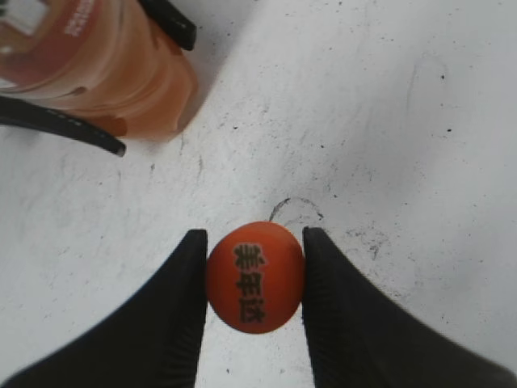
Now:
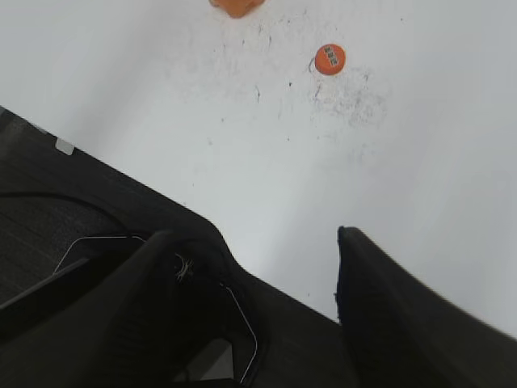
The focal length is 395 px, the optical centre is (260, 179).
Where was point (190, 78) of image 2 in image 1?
[59, 238]
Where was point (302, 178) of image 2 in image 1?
out of view
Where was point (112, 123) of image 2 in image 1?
out of view
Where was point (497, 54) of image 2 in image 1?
out of view
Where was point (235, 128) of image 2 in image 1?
hidden
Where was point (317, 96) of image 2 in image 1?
hidden
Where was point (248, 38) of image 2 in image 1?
[161, 161]
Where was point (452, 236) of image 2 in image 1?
out of view
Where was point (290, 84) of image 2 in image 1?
hidden
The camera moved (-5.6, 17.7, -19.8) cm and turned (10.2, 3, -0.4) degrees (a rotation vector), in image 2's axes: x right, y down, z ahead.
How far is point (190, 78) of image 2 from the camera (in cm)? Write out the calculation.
Match in image 1: (59, 238)
Lens distortion: small
Corrected for the turn = (59, 238) rotated by (-10.2, -3, 0.4) degrees = (22, 314)
Disparity in y = 314 − 78 = 236 px
Pixels from centre = 314 − 179 = 135 px
Depth = (focal length × move down − pixels from centre × move ahead) / disparity = (395 × 17.7 − 135 × (-19.8)) / 236 = (6991.5 − (-2673)) / 236 = 9664.5 / 236 = 41.0 cm
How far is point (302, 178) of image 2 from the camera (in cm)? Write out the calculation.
Match in image 1: out of view, so can't triangulate
Depth by eye ≈ 37.9 cm
